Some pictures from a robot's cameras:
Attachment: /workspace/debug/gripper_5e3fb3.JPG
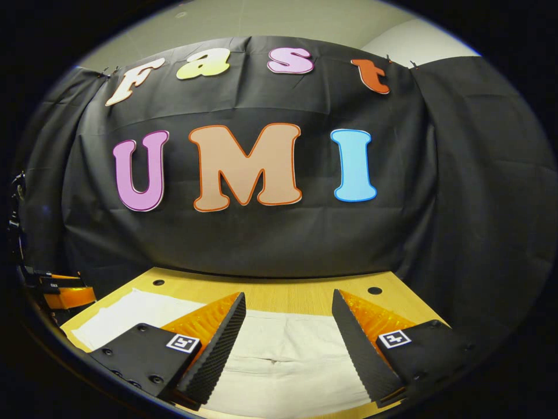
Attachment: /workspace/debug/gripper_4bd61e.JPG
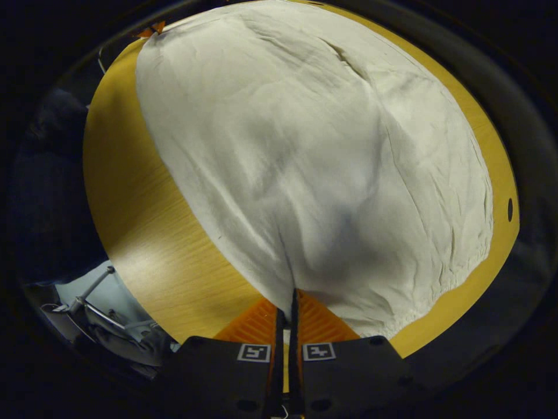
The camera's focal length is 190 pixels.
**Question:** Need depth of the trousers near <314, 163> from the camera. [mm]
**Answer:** Around 111 millimeters.

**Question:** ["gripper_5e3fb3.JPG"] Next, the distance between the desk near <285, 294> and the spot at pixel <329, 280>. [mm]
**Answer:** Roughly 159 millimeters in a straight line.

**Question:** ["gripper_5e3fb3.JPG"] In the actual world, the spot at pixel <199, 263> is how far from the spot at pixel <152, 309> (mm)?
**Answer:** Straight line: 252 millimeters.

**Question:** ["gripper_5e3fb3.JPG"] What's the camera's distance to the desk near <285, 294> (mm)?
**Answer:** That's 491 millimeters.

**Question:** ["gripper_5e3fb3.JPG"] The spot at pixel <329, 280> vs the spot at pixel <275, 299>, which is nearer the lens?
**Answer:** The spot at pixel <275, 299> is in front.

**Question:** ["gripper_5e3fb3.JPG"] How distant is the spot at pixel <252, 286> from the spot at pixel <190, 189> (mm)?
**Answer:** Roughly 389 millimeters in a straight line.

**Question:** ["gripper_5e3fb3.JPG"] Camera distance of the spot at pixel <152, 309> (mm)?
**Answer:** The camera is 364 millimeters from the spot at pixel <152, 309>.

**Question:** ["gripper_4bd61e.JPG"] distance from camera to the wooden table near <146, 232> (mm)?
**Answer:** 121 millimeters or so.

